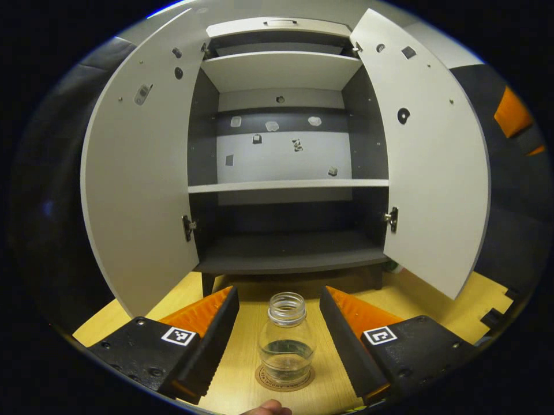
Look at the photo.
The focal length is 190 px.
In this image, the depth of the surface at (157, 100) is roughly 21.1 cm.
Along the camera's viewing axis, the surface at (190, 102) is 33.1 cm out.
Between the surface at (243, 313) and the surface at (340, 102), the one lying at greater depth is the surface at (340, 102).
